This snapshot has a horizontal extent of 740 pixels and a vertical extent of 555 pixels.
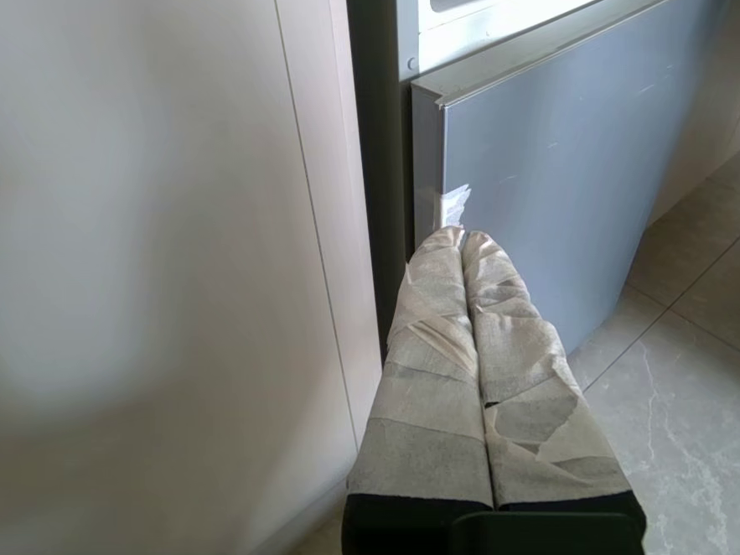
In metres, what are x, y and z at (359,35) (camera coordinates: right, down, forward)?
(-0.009, -0.216, 0.493)

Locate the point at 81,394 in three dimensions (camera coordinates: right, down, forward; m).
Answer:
(-0.235, 0.096, 0.467)

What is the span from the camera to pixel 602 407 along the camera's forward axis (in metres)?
1.12

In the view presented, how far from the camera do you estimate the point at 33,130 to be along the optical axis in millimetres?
343

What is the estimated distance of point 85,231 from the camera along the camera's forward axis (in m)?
0.40

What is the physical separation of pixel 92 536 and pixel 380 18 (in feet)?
1.86

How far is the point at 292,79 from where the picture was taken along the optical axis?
44.5cm

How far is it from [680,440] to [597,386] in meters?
0.19

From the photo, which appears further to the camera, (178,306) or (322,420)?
(322,420)

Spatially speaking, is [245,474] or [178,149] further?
[245,474]

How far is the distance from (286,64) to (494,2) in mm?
238

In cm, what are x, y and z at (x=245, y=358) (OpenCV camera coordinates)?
(-13.0, 8.4, 58.7)

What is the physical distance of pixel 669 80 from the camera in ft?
2.51

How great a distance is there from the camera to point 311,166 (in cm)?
50.9

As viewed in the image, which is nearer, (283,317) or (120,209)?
(120,209)

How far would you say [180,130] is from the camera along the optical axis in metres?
0.40

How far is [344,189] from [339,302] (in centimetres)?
15.3

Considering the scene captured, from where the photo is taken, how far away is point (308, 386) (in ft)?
2.31

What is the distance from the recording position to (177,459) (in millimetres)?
597

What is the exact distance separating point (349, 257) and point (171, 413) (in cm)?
24.1

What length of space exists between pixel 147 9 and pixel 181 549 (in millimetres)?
615

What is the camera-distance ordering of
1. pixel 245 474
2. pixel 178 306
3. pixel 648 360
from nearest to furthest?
1. pixel 178 306
2. pixel 245 474
3. pixel 648 360

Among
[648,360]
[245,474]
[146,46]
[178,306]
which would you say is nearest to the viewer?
[146,46]
